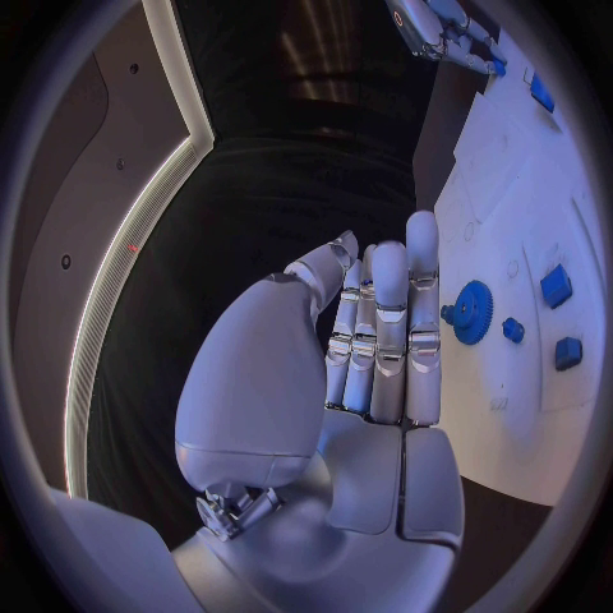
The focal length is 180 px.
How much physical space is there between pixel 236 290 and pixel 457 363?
684 millimetres

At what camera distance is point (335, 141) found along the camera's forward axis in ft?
2.83

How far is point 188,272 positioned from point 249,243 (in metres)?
0.33

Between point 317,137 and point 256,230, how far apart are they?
0.67m

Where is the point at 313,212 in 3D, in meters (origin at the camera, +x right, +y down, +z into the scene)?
(0.020, -0.334, 0.714)

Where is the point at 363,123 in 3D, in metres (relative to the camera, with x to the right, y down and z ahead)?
(0.323, -0.881, 0.779)

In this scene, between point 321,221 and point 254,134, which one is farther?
point 254,134

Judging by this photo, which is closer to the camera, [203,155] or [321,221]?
[321,221]

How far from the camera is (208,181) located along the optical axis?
89.4cm

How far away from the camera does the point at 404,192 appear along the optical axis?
0.71 metres

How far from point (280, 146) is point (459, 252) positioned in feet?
3.60

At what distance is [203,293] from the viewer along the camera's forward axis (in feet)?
2.18

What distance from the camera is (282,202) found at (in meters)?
0.75

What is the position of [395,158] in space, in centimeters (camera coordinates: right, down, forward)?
(49.7, -69.0, 78.9)

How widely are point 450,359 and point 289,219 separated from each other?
2.307 ft

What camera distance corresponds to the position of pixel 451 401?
15.9 cm

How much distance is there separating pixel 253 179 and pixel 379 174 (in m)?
0.68

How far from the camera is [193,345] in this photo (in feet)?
1.96

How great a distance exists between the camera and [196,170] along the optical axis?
3.199 feet

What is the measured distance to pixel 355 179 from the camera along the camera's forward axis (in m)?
0.75
